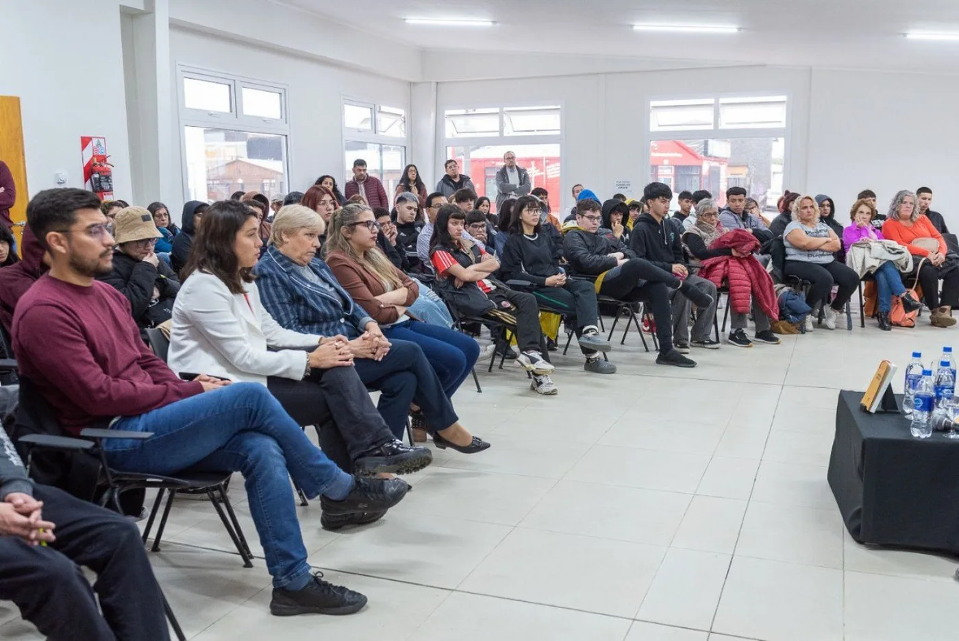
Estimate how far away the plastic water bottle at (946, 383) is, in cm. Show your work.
Edge pixels: (945, 359), (941, 406)
True size ~ 16.8 cm
Size in the image = sqrt((945 - 941)**2 + (406 - 359)**2) = 47 px
Focal length ~ 860 px
Depth = focal length * true size / size in the image = 860 * 16.8 / 47 = 307.4 cm
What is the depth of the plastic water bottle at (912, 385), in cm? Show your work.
Edge pixels: (919, 351), (902, 414)
True size ~ 24.8 cm
Size in the image = sqrt((919 - 902)**2 + (414 - 351)**2) = 65 px
Depth = focal length * true size / size in the image = 860 * 24.8 / 65 = 328.1 cm
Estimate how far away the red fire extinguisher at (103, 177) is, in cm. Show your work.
Edge pixels: (102, 155), (102, 200)
True size ~ 35.8 cm
Size in the image = 200 - 155 = 45 px
Depth = focal length * true size / size in the image = 860 * 35.8 / 45 = 684.2 cm
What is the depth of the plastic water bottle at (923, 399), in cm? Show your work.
Edge pixels: (924, 369), (920, 439)
True size ~ 22.5 cm
Size in the image = sqrt((924 - 920)**2 + (439 - 369)**2) = 70 px
Depth = focal length * true size / size in the image = 860 * 22.5 / 70 = 276.4 cm
